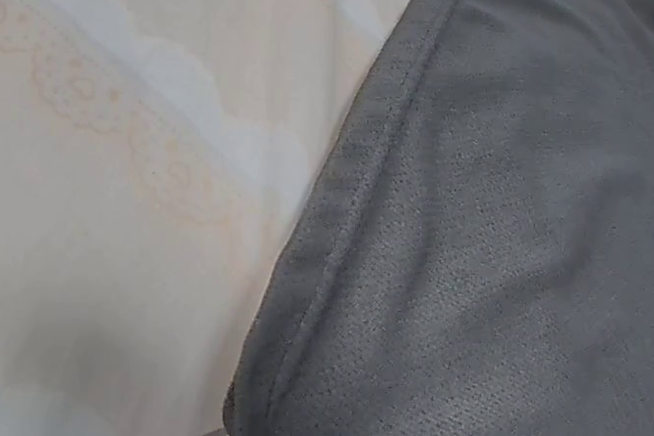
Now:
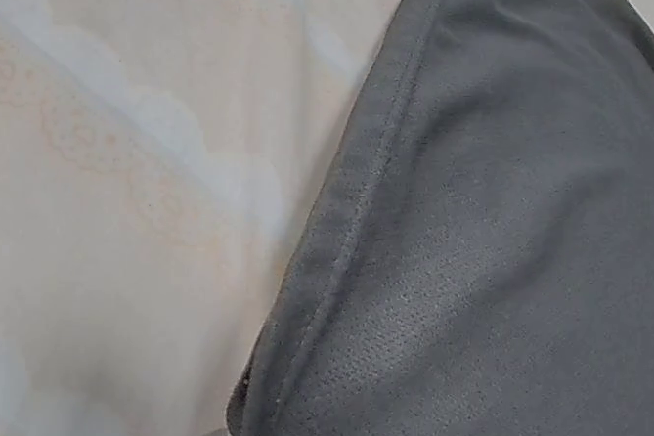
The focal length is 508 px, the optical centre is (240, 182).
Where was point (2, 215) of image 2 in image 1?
out of view
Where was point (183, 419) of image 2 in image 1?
[186, 415]
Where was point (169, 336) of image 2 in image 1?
[170, 326]
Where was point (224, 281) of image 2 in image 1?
[236, 264]
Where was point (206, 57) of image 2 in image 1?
[225, 10]
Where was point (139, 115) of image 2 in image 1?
[146, 69]
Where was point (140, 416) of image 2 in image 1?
[131, 420]
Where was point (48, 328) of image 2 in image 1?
[26, 311]
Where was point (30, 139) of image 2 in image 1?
[18, 89]
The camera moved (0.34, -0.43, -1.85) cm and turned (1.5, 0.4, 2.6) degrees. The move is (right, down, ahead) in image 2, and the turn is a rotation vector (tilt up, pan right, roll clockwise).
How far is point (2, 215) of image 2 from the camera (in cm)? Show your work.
In image 1: out of view, so can't triangulate
Estimated depth ~ 11.3 cm
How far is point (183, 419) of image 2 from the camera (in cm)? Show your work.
In image 1: (186, 415)
Lens distortion: too large to triangulate
Estimated depth ~ 10.9 cm
